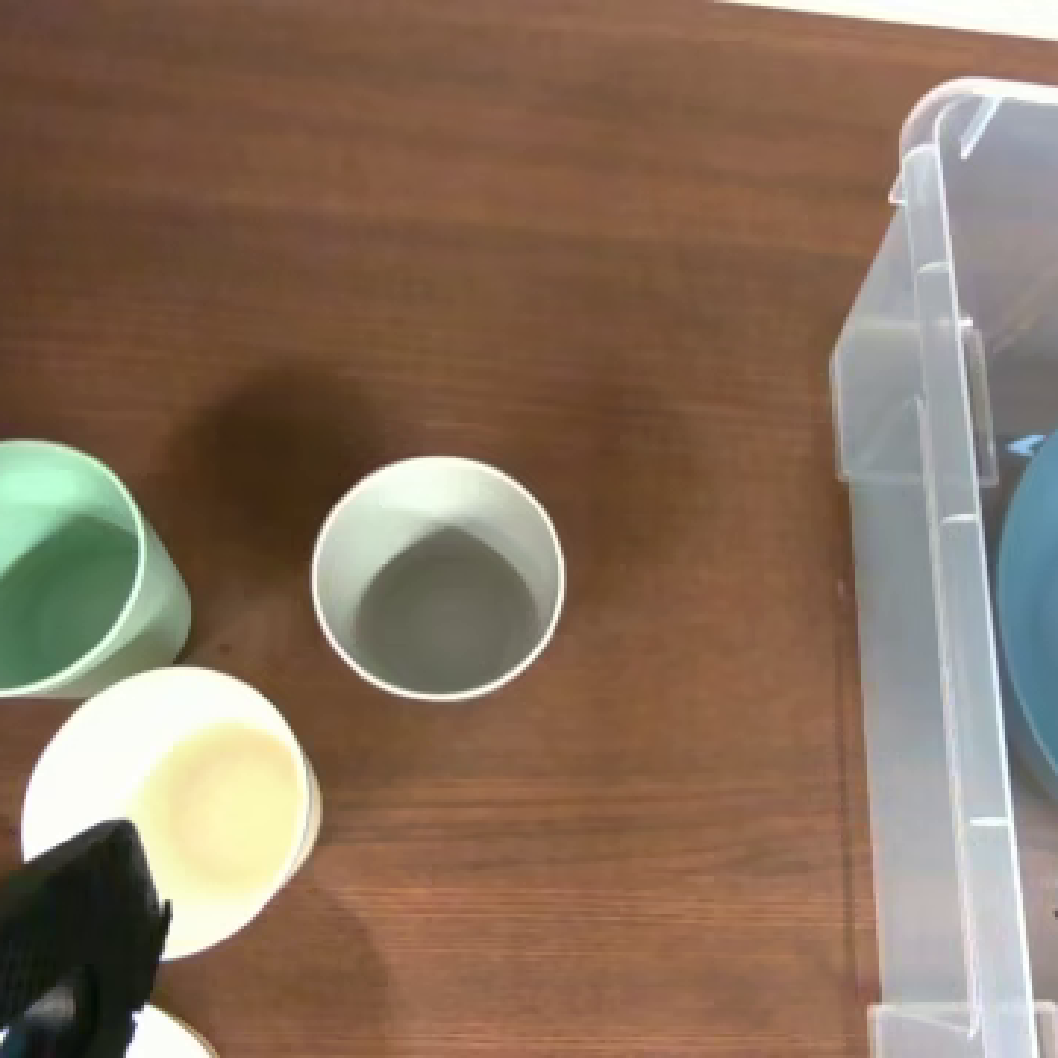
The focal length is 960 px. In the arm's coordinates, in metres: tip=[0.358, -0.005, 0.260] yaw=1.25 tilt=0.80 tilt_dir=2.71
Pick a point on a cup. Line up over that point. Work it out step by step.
Cup: pixel (27, 598)
Going straight down, the gripper lands at: (535, 867)
Gap right in the picture ≈ -0.188 m
Gap up in the picture ≈ 0.091 m
Picture right, in the arm's axes = (cos(yaw), sin(yaw)) = (cos(1.25), sin(1.25)) = (0.315, 0.949)
Picture up, in the arm's axes = (-sin(yaw), cos(yaw)) = (-0.949, 0.315)
Move = gap right · picture right + gap up · picture up = -0.188 · (0.315, 0.949) + 0.091 · (-0.949, 0.315) = (-0.146, -0.150) m
Goal = tip + move = (0.358, -0.005) + (-0.146, -0.150) = (0.212, -0.155) m
Length of the move = √((-0.146)² + (-0.150)²) = 0.209 m
Lined up before moving (within 0.02 m)? 0.209 ≥ 0.02, so no
